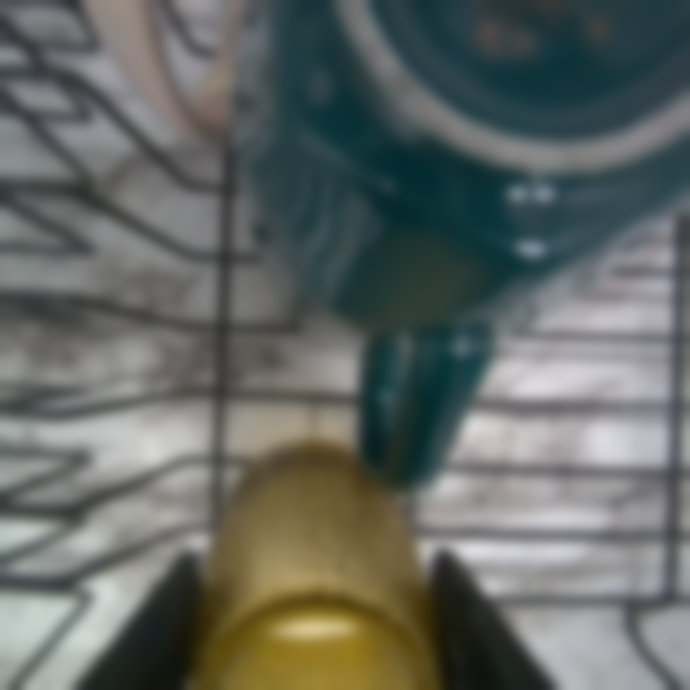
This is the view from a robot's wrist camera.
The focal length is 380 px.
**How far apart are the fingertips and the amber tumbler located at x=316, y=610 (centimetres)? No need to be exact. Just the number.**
2

